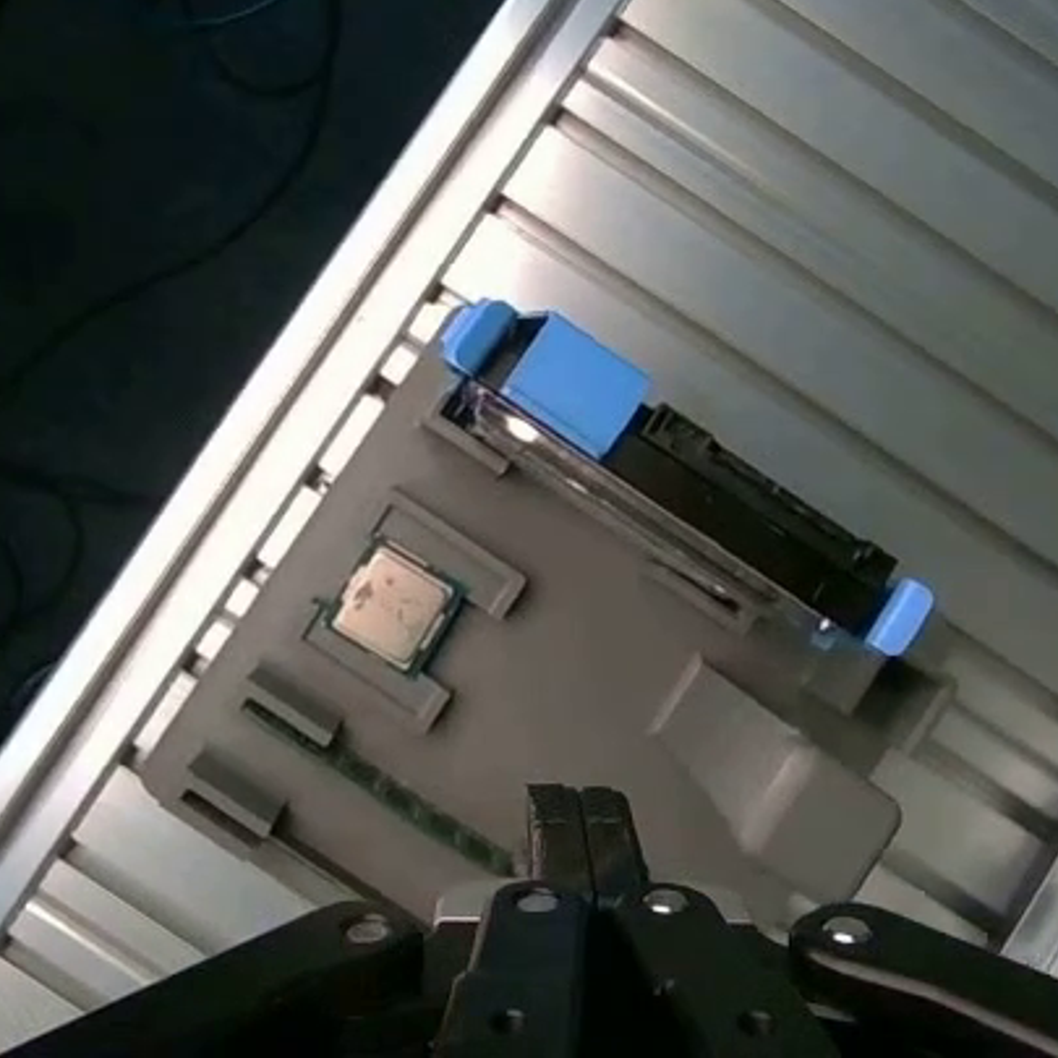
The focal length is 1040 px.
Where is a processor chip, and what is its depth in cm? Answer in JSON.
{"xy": [393, 607], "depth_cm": 35.3}
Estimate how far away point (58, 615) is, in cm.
118.9
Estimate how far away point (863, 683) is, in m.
0.332
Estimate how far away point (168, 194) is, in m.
1.203
